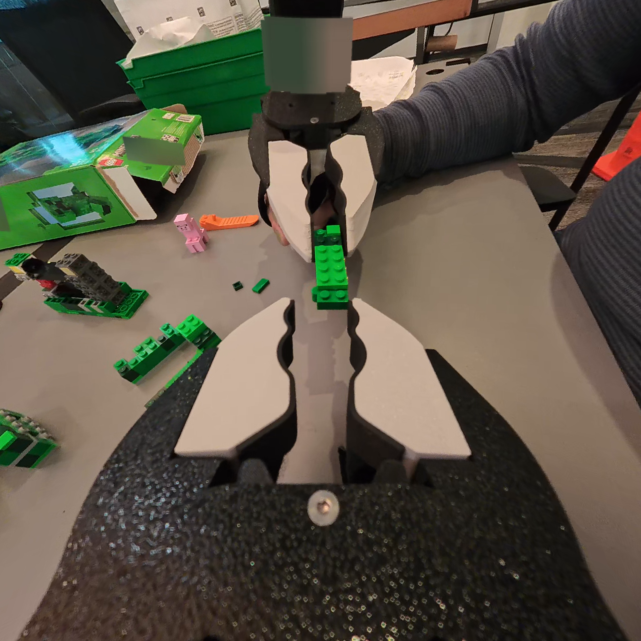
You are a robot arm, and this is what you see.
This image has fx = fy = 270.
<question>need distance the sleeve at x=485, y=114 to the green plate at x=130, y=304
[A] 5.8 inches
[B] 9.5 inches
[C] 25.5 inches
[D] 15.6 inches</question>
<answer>D</answer>
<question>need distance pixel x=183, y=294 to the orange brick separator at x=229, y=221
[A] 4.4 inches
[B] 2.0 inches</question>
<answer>A</answer>
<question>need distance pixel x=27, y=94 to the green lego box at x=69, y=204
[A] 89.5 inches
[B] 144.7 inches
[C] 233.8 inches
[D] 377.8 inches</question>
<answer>B</answer>
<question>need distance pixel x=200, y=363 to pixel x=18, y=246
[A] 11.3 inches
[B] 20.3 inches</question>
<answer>B</answer>
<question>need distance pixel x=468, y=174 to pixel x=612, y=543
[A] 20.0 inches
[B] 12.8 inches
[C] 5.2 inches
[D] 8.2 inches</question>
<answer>B</answer>
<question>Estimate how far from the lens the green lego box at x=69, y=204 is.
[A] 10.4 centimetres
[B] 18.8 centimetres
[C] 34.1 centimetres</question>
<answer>C</answer>
